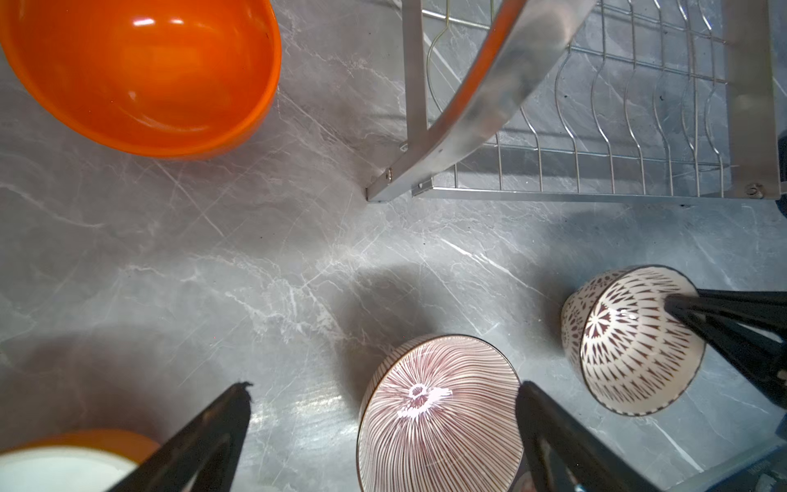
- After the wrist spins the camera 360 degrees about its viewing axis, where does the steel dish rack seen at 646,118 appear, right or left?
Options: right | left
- right
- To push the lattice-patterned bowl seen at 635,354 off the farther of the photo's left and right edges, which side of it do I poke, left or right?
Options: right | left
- right
